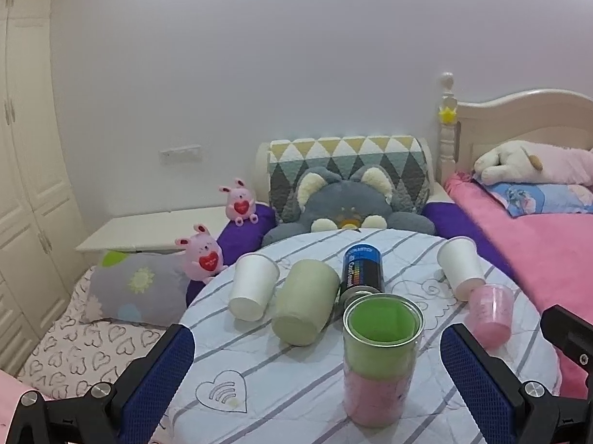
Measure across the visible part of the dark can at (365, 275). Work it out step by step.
Actual span ~ 5.6 cm
Edge pixels: (342, 275), (383, 275)
Span in the image = 383 - 342 = 41 px
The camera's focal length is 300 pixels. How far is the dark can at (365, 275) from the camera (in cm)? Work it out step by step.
Depth = focal length * actual span / span in the image = 300 * 5.6 / 41 = 41.0 cm
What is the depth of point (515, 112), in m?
1.085
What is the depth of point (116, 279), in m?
1.027
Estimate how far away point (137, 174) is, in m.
1.426
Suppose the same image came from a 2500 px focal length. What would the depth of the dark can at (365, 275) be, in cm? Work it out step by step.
Depth = focal length * actual span / span in the image = 2500 * 5.6 / 41 = 341.5 cm
